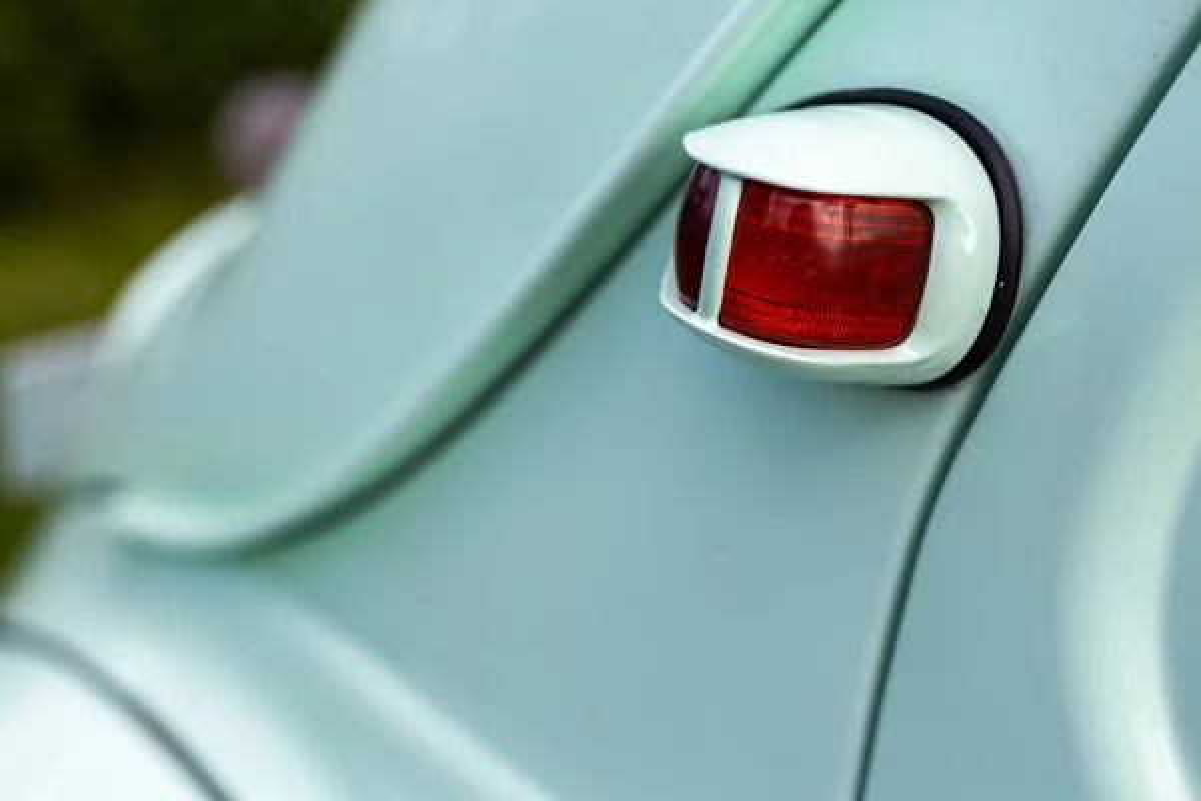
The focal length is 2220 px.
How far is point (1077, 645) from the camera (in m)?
0.650
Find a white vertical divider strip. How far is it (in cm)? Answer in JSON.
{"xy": [719, 249], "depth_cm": 65.3}
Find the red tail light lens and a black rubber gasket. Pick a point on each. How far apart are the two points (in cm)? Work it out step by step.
Red tail light lens: pixel (821, 267), depth ≈ 65.3 cm
Black rubber gasket: pixel (1001, 189), depth ≈ 65.5 cm
Gap in the image plane ≈ 5.8 cm
Depth gap = 65.5 - 65.3 = 0.2 cm
Total distance = sqrt(gap in the image plane^2 + depth gap^2) = sqrt(5.8^2 + 0.2^2) = 5.8 cm
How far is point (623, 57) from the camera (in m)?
0.769
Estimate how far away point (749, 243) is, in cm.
65.5
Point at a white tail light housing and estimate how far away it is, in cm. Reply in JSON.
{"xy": [849, 241], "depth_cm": 64.7}
